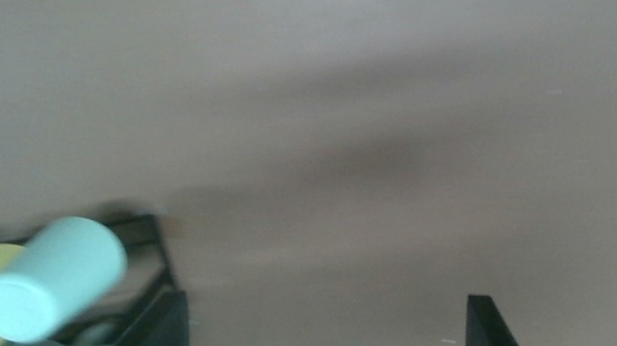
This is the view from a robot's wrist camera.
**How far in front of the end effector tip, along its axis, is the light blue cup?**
19.1 centimetres

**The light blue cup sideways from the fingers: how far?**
20.9 centimetres to the left

